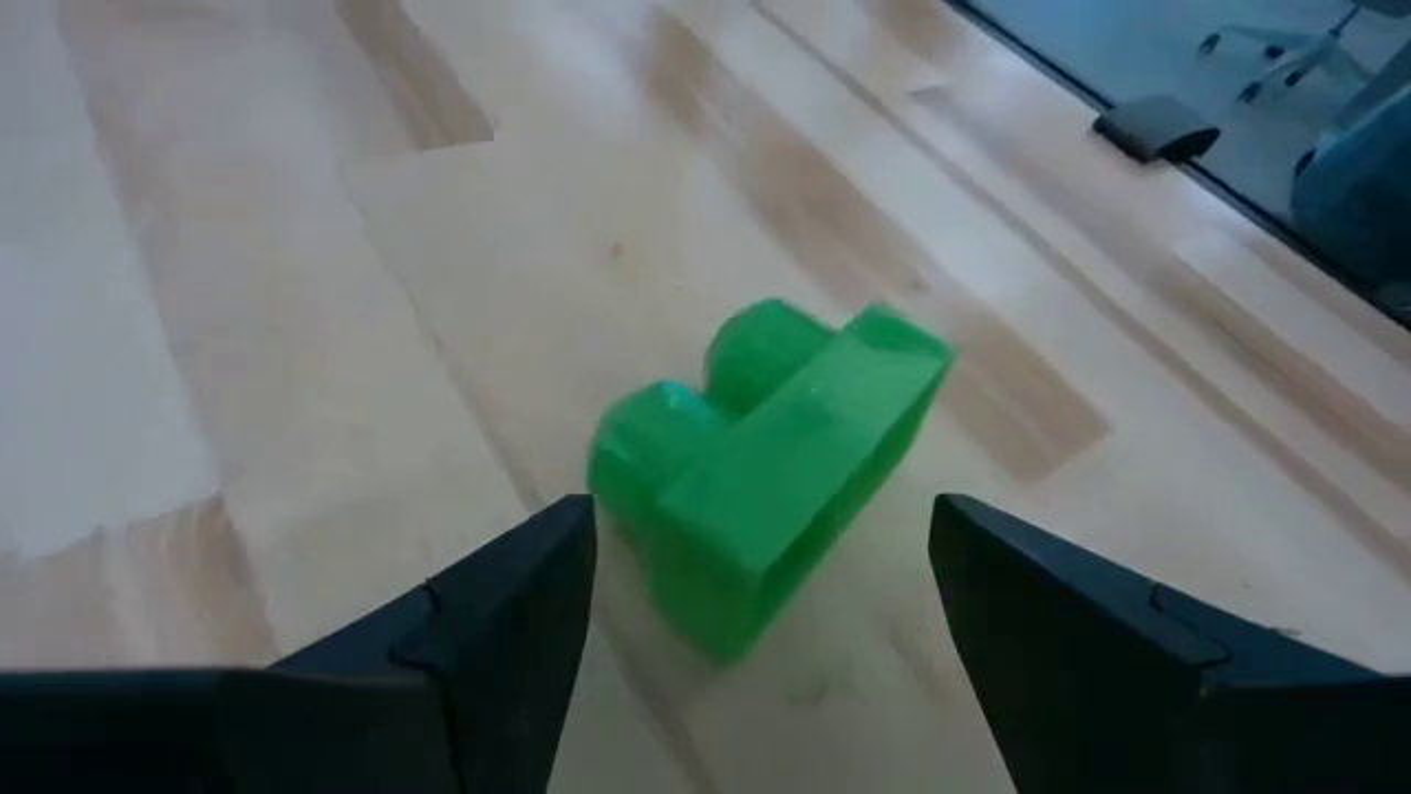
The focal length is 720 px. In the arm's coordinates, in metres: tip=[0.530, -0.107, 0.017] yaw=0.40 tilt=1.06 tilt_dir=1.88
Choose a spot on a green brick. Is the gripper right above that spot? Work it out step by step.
Green brick: pixel (759, 477)
Where the gripper would land: (776, 528)
Offset right in the picture ≈ -0.004 m
Offset up in the picture ≈ 0.004 m
Picture right, in the arm's axes = (cos(yaw), sin(yaw)) = (cos(0.40), sin(0.40)) = (0.921, 0.389)
Picture up, in the arm's axes = (-sin(yaw), cos(yaw)) = (-0.389, 0.921)
Move = offset right × picture right + offset up × picture up = -0.004 × (0.921, 0.389) + 0.004 × (-0.389, 0.921) = (-0.005, 0.002) m
Target = tip + move = (0.530, -0.107) + (-0.005, 0.002) = (0.525, -0.105) m
Length of the move = √((-0.005)² + 0.002²) = 0.005 m
Lined up (within 0.02 m)? 0.005 < 0.02, so yes
